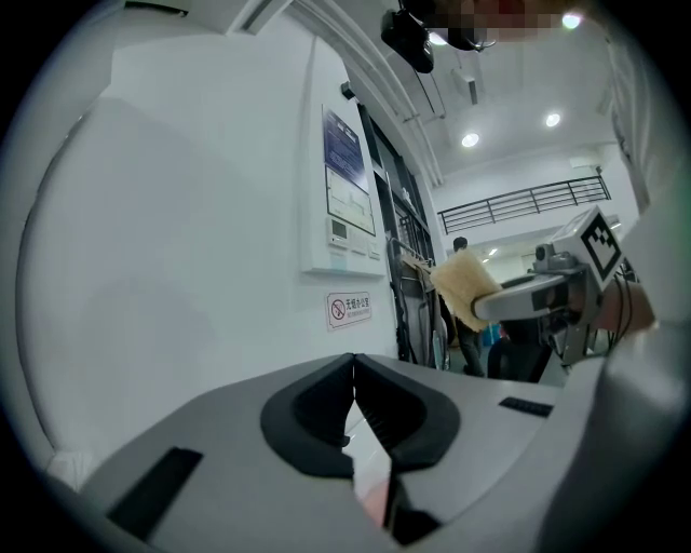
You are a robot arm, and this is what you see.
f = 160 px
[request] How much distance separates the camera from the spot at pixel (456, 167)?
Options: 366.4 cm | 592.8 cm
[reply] 366.4 cm
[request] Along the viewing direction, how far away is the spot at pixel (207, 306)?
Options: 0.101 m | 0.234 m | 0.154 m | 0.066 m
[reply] 0.234 m
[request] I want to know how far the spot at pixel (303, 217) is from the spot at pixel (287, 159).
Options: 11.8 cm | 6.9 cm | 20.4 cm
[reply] 20.4 cm
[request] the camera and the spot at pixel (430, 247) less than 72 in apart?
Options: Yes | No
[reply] No
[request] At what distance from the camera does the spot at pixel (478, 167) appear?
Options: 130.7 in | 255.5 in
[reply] 130.7 in
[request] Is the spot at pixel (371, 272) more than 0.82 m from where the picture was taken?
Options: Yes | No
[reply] No
